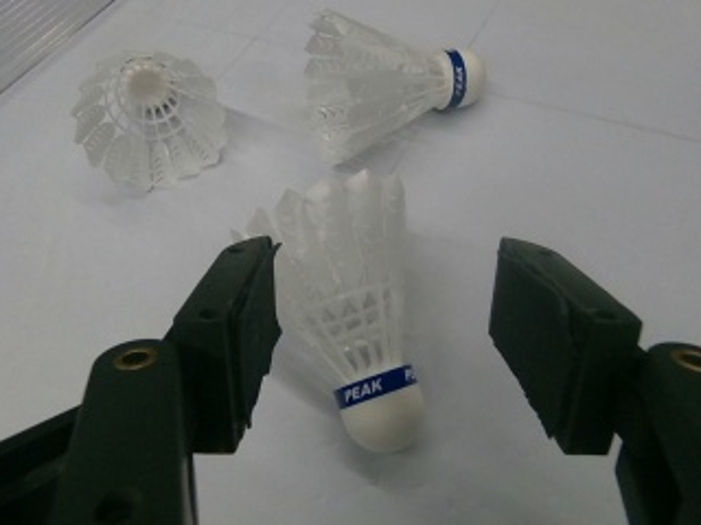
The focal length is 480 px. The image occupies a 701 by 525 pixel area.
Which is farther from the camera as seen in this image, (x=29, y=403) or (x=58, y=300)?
(x=58, y=300)

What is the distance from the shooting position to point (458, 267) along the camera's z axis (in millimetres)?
183

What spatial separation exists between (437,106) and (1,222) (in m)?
0.22

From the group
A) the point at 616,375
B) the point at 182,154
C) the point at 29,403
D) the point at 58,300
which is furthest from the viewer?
the point at 182,154

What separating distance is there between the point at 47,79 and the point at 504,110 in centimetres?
26.8

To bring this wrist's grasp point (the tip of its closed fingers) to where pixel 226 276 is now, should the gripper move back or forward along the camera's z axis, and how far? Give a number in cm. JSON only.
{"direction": "back", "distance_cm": 2.7}

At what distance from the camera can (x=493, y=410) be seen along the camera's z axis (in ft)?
0.51

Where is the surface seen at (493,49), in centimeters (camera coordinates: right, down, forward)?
(7.4, -11.1, 24.6)

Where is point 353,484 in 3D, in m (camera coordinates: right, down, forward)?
(0.001, 0.070, 0.149)

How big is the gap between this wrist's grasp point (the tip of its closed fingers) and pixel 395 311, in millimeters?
32

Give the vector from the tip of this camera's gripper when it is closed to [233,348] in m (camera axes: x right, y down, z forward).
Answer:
(-0.026, 0.007, -0.038)

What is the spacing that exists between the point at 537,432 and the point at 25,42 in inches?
14.70

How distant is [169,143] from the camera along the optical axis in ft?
0.79

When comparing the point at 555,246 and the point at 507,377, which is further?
the point at 555,246

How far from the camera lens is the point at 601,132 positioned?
20.9 centimetres

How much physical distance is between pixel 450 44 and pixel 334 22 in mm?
94

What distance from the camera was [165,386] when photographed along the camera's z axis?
0.208 ft

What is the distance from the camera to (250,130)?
0.24 metres

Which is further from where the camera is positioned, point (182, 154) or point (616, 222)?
point (182, 154)

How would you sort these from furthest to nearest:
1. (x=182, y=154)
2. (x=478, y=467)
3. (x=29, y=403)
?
1. (x=182, y=154)
2. (x=29, y=403)
3. (x=478, y=467)

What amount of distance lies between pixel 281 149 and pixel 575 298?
177 millimetres

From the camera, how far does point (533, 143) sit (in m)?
0.21

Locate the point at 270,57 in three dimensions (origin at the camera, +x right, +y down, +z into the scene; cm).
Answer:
(-4.5, -11.6, 26.8)

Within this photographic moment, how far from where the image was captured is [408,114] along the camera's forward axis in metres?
0.20

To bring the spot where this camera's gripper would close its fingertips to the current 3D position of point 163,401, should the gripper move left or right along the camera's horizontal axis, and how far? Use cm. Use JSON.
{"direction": "left", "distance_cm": 3.2}

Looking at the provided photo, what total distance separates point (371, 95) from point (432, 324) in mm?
90

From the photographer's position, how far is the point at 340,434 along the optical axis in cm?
15.7
